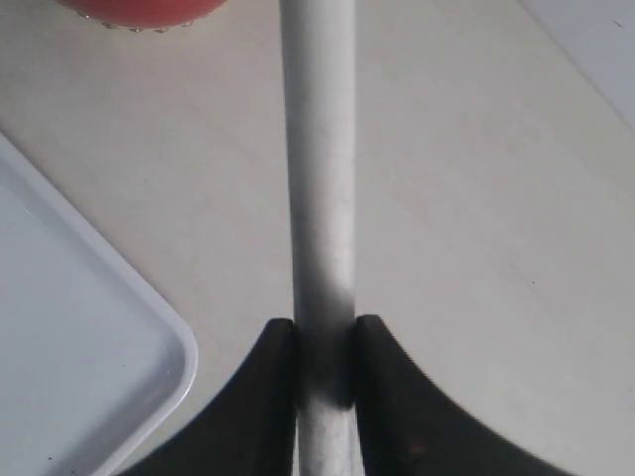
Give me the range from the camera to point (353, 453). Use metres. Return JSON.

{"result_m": 0.122}

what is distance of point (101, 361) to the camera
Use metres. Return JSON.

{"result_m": 0.248}

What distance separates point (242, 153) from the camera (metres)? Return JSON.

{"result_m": 0.274}

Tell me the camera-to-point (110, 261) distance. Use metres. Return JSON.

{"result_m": 0.251}

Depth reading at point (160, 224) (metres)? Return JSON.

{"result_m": 0.260}

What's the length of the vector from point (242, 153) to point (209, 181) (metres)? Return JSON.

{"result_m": 0.025}

